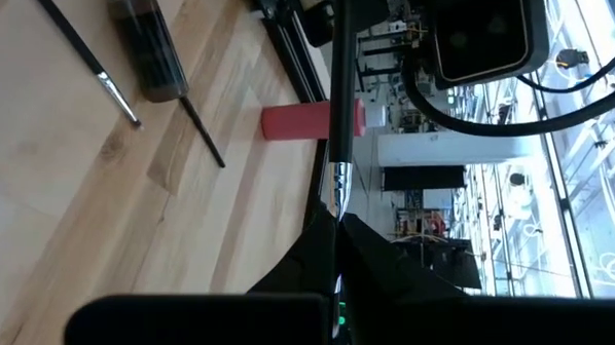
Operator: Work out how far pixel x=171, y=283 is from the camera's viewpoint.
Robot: 296 millimeters
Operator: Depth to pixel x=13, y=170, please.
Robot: 182 millimeters
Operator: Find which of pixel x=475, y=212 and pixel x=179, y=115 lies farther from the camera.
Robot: pixel x=475, y=212
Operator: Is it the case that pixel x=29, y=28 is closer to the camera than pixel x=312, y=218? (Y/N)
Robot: Y
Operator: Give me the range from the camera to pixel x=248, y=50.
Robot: 428 millimeters
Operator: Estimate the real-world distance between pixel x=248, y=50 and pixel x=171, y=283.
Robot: 291 millimeters
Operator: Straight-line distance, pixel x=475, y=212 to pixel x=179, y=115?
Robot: 4986 millimeters
